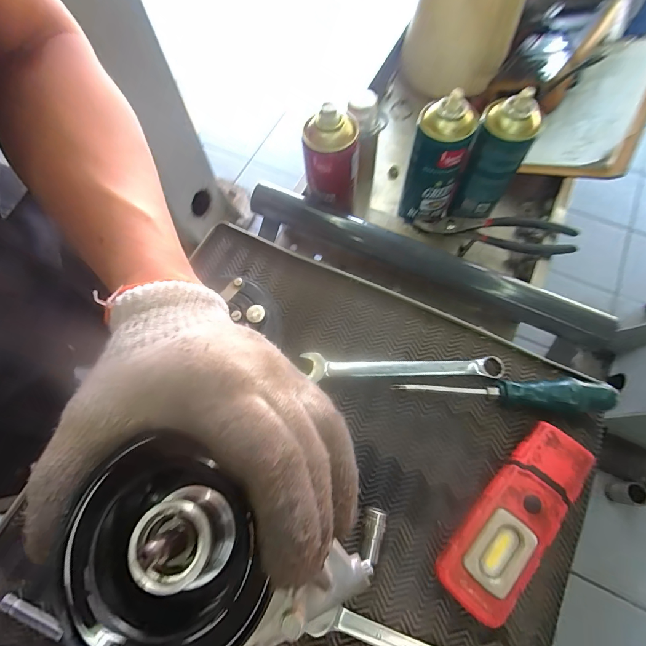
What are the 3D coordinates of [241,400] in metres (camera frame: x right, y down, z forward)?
(-0.035, 0.034, 0.159)

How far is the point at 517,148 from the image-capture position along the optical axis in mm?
402

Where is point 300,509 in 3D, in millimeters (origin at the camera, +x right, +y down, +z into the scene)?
(-9, 72, 141)

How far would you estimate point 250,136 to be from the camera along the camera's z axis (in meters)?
1.50

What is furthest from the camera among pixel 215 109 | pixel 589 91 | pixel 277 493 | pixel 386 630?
pixel 215 109

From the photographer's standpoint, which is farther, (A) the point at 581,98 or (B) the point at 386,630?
(A) the point at 581,98

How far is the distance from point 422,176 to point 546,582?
0.42m

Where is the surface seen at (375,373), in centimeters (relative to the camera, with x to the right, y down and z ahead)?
(5.2, 5.0, 36.2)

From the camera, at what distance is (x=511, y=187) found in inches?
20.55

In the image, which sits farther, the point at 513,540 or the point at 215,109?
the point at 215,109

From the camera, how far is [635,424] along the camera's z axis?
1042mm

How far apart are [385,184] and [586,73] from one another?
336mm

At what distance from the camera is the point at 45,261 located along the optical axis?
411 mm

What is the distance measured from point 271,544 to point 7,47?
1.048ft

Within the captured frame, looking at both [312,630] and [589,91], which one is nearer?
[312,630]

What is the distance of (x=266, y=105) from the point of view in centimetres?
135.5

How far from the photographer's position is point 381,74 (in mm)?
685

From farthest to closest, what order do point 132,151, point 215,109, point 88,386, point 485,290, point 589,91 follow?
point 215,109
point 589,91
point 485,290
point 132,151
point 88,386

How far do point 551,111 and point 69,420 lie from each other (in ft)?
2.33

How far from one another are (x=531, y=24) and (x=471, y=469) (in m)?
0.65

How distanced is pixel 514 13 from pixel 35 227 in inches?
25.21

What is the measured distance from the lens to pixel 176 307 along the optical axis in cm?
20.2

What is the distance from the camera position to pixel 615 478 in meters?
1.04
